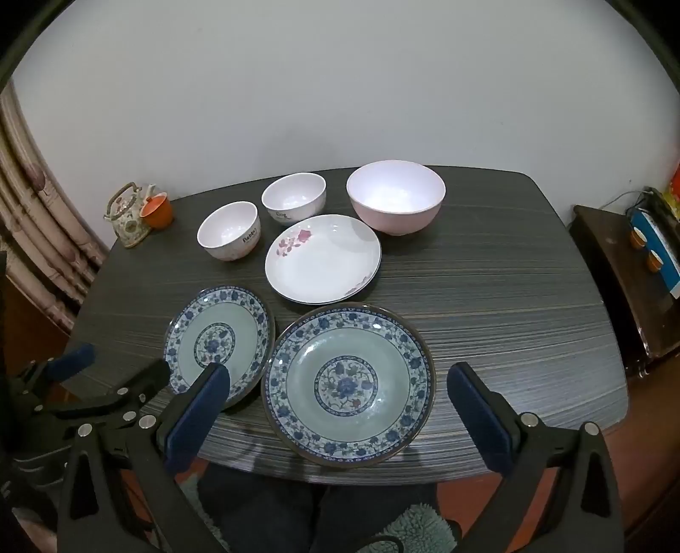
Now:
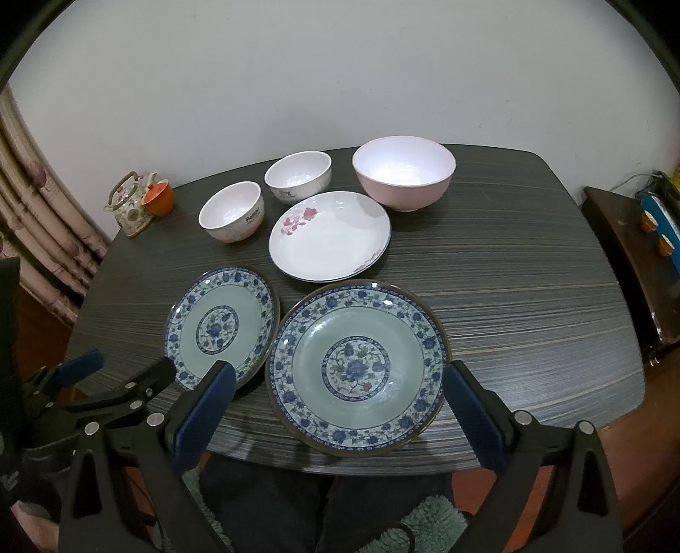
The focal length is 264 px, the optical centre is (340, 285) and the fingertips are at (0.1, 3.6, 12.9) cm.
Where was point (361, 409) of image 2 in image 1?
[351, 424]
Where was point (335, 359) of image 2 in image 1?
[327, 377]
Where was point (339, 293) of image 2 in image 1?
[331, 315]
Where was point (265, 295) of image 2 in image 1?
[260, 314]
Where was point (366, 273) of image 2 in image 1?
[357, 296]
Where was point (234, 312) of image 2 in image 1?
[231, 330]
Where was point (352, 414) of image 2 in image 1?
[343, 428]
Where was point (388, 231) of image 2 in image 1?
[379, 255]
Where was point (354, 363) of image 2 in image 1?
[345, 381]
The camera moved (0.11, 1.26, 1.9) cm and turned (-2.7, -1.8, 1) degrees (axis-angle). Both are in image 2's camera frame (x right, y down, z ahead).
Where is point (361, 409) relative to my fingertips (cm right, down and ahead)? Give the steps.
Match in image 1: (351, 424)
Lens distortion: too large to triangulate
Depth by eye ~ 24.4 cm
Right of the camera ~ 2.1 cm
Down from the camera ~ 12.4 cm
From the fingertips = (right, down, depth) - fingertips = (2.1, 12.4, 24.4) - (0.1, 3.6, 12.9) = (2.0, 8.8, 11.5) cm
Between the fingers? no
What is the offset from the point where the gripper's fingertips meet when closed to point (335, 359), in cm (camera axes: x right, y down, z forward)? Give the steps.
Match in image 1: (327, 377)
Lens distortion: small
With the camera's turn undone = (327, 377) rotated by (2.7, 1.8, -1) degrees = (337, 363)
Parallax in y = 363 - 359 = 4 px, too small to triangulate
Depth by eye ~ 27.8 cm
Right of the camera ~ -0.5 cm
Down from the camera ~ 8.0 cm
From the fingertips = (right, down, depth) - fingertips = (-0.5, 8.0, 27.8) - (0.1, 3.6, 12.9) = (-0.6, 4.4, 14.9) cm
Between the fingers? no
